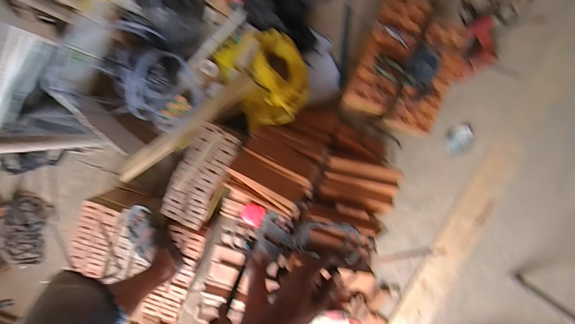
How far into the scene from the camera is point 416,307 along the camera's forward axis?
1.226m

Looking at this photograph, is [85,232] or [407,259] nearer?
[85,232]

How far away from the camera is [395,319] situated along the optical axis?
1.234 metres

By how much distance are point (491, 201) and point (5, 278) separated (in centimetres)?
205.5

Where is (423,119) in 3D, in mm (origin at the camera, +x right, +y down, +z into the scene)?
(415, -130, 889)

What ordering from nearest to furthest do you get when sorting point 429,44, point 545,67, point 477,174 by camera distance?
point 429,44
point 545,67
point 477,174

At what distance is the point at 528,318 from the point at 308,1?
142.8 cm

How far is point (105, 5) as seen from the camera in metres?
0.890

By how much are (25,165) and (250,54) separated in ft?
2.808

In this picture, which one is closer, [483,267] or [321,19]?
[321,19]

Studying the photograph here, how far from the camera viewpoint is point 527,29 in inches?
39.94

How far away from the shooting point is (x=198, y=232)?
3.209 feet

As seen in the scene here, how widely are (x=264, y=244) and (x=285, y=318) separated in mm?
561

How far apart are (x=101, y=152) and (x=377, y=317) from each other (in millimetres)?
1349

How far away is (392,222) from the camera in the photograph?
3.958ft

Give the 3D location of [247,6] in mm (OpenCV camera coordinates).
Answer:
(-148, -580, 1087)

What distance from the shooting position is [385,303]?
1.230 metres

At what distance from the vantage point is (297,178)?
0.879 meters

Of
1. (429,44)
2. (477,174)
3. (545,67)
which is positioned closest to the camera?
(429,44)

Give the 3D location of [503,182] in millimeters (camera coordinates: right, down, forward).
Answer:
(843, 79, 1132)

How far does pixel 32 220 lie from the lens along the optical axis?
117.0 centimetres

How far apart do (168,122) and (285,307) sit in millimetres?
885

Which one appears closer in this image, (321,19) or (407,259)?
(321,19)
